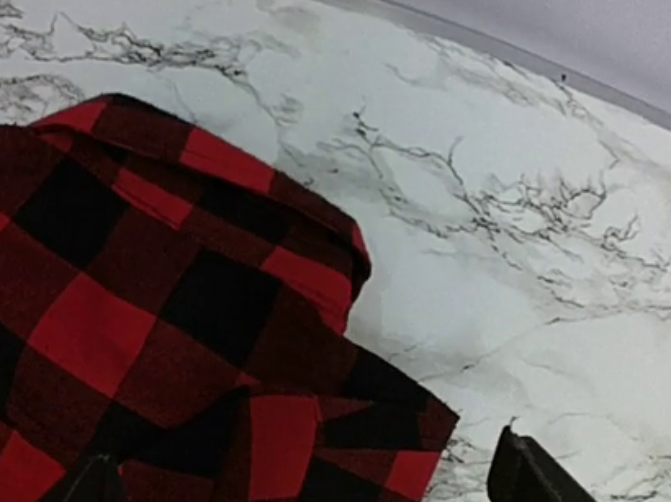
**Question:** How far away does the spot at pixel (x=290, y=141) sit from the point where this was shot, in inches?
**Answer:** ~10.7 in

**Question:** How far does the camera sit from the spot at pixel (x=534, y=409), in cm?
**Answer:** ~24.5 cm

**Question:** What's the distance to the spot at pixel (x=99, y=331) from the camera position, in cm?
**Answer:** ~20.5 cm

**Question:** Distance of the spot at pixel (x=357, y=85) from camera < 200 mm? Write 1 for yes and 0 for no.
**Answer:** 0

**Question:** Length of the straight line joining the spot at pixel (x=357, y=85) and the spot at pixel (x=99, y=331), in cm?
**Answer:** ~17.8 cm

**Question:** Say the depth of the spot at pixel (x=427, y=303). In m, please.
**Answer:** ~0.254 m

